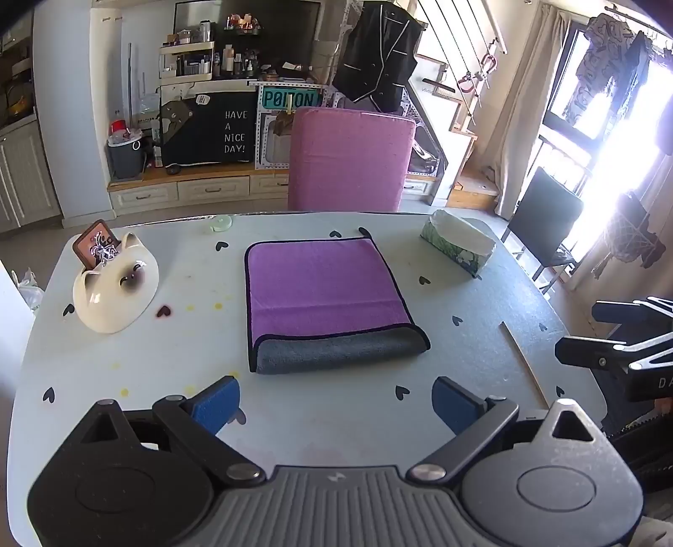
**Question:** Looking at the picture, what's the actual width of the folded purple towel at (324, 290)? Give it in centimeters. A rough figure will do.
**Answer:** It's about 29 centimeters across.

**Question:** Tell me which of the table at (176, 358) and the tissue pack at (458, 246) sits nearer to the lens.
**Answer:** The table, it seems.

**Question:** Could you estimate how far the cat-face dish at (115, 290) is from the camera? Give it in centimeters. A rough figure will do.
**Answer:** Roughly 41 centimeters.

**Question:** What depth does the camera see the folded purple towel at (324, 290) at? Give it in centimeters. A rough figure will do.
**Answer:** 59 centimeters from the camera.

